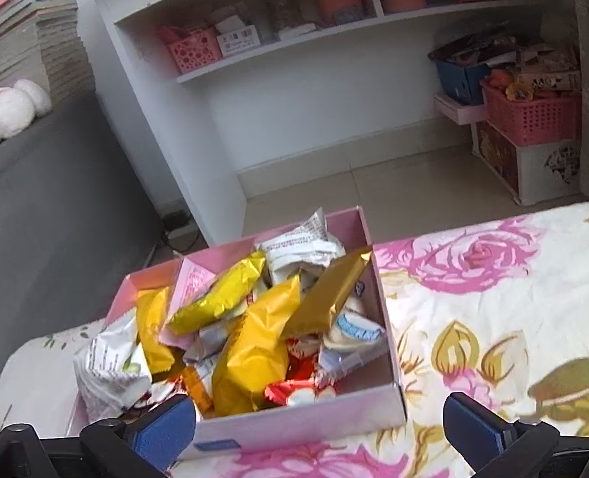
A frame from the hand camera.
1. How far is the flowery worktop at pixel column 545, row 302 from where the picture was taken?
roughly 0.275 meters
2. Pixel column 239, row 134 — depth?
roughly 1.173 meters
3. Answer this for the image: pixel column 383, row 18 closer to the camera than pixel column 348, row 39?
yes
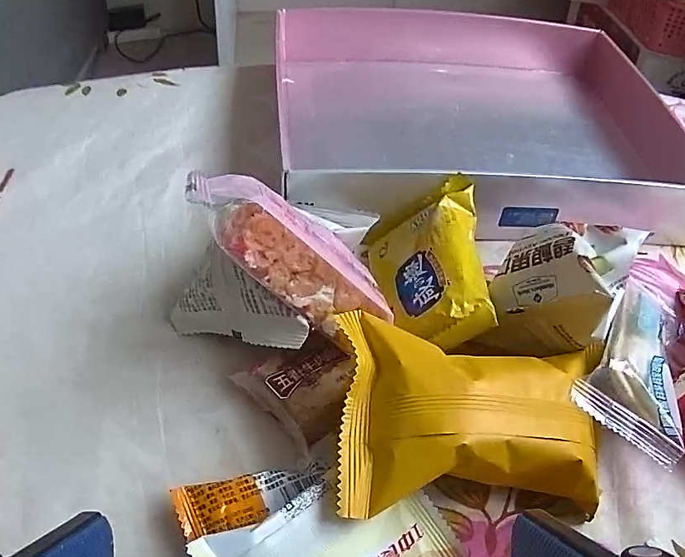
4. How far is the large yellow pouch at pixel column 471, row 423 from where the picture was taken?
roughly 0.194 meters
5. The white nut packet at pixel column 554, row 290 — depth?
roughly 0.235 meters
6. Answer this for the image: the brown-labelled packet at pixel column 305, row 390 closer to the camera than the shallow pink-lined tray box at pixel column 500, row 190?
yes
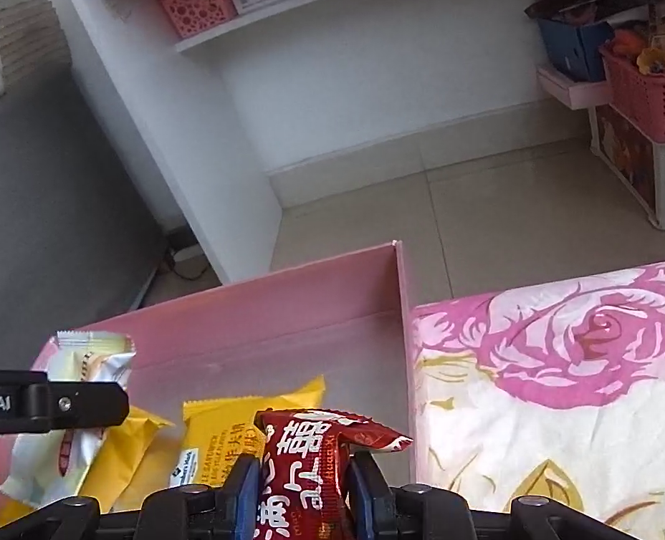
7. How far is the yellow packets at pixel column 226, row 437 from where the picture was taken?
roughly 0.204 meters
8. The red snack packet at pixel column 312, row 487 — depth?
roughly 0.114 meters
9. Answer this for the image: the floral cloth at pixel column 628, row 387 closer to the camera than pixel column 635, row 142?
yes
